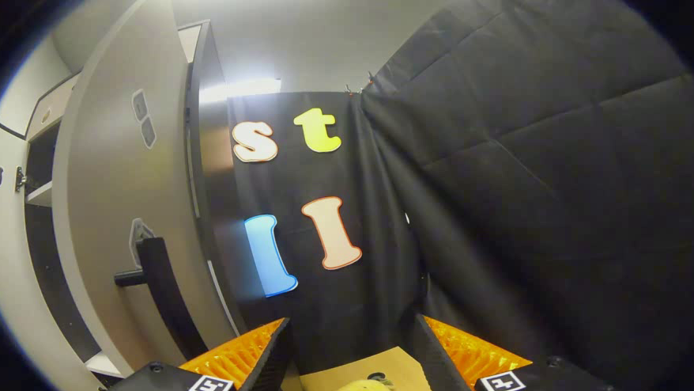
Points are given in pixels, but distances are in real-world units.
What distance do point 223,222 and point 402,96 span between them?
907 mm

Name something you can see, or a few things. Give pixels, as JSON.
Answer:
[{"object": "black handle", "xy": [160, 288]}]

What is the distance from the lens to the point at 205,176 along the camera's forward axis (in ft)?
1.02

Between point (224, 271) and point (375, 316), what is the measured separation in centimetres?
81.9

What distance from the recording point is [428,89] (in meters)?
0.82

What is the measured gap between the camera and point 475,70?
60.9 centimetres

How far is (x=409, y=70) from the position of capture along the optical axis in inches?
35.86

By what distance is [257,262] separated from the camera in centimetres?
72.6

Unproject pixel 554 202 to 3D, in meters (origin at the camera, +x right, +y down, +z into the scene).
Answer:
(0.500, 0.005, 0.455)

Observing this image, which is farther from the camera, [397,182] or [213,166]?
[397,182]

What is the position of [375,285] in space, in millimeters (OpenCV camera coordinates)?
(118, 416, 965)

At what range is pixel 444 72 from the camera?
0.73 metres

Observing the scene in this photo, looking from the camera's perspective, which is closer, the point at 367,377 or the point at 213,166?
the point at 213,166

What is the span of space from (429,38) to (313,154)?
2.492 ft

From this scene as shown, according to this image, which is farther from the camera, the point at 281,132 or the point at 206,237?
the point at 281,132

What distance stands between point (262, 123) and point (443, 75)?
0.78 metres

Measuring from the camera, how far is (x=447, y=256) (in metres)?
0.83

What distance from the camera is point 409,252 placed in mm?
1007
